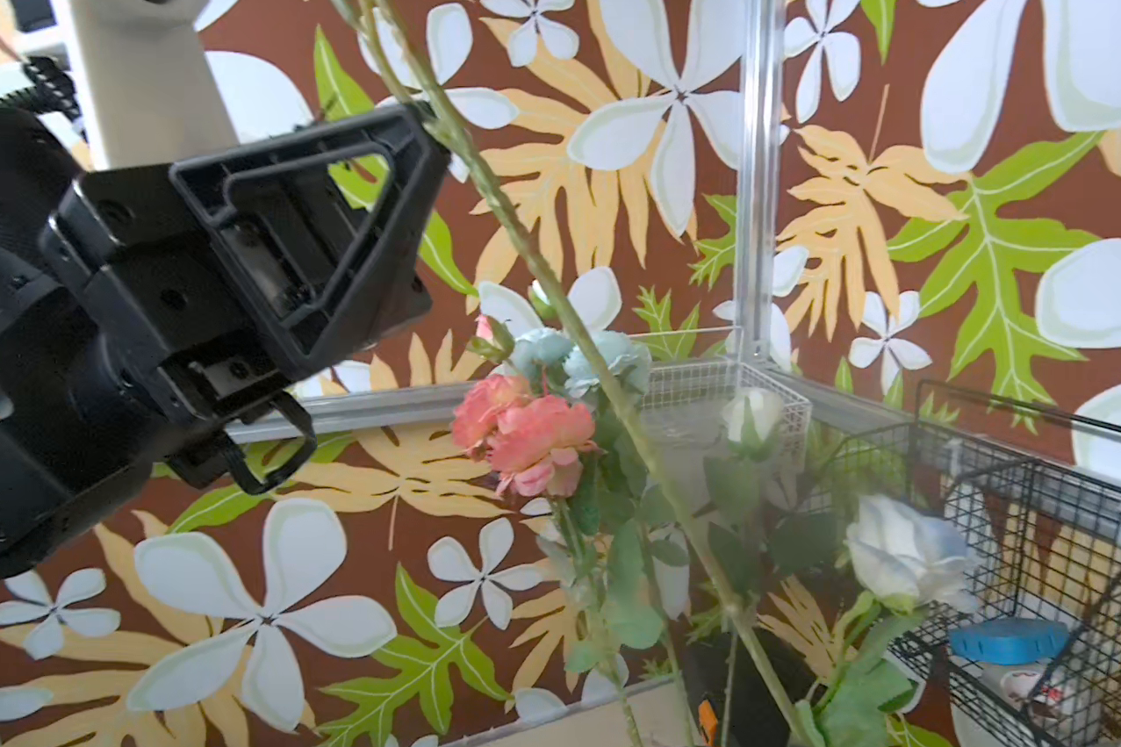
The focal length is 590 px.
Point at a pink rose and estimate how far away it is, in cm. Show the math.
Pixel: (502, 391)
Opposite edges: (458, 445), (516, 376)
Apparent span = √((516 − 458)² + (445 − 376)²) = 90 px
Actual span ≈ 6.1 cm
Depth = focal length × actual span / apparent span = 590 × 6.1 / 90 = 40.0 cm
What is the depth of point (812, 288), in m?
0.672
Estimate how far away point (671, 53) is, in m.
0.649
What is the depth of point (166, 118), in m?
0.187
